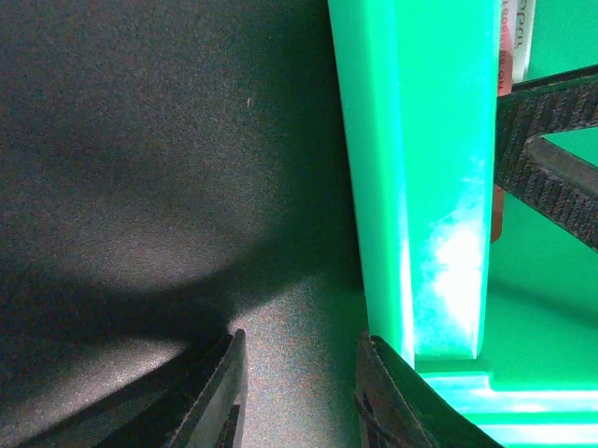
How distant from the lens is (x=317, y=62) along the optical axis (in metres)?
0.09

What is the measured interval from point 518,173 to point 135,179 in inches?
3.25

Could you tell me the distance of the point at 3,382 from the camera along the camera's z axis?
6.1 centimetres

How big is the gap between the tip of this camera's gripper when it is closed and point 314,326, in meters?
0.02

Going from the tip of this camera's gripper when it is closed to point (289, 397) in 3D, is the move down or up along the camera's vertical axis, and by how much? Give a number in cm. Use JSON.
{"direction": "down", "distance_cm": 2.0}

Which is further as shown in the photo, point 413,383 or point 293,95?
point 293,95

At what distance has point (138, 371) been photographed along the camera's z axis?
78 millimetres

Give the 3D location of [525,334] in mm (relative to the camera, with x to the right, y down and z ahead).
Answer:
(60, 29, 96)

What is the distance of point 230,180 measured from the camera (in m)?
0.08

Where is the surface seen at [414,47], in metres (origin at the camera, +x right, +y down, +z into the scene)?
(0.019, -0.030, 0.060)

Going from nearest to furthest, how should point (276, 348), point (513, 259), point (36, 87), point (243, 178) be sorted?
point (36, 87), point (243, 178), point (276, 348), point (513, 259)

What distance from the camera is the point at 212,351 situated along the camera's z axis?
7.8cm

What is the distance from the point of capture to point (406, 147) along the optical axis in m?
0.07

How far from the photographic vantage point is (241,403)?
0.09 metres

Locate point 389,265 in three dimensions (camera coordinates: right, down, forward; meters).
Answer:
(0.018, 0.008, 0.076)

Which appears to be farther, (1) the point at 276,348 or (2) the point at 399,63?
(1) the point at 276,348

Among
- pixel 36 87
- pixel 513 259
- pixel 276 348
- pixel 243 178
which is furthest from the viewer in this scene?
pixel 513 259

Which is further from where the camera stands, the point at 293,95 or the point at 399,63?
the point at 293,95

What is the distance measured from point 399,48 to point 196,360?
7.9 centimetres

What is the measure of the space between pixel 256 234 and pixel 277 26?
4.8 centimetres

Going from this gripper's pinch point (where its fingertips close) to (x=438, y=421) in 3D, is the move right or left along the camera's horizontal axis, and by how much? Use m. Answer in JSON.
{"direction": "right", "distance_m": 0.020}

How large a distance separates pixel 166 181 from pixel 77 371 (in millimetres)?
40

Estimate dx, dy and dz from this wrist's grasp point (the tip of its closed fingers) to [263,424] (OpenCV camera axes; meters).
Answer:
(-0.011, 0.026, 0.013)

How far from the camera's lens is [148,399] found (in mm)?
81

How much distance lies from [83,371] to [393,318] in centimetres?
6.4

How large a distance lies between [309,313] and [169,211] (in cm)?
5.6

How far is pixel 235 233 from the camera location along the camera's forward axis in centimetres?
8.7
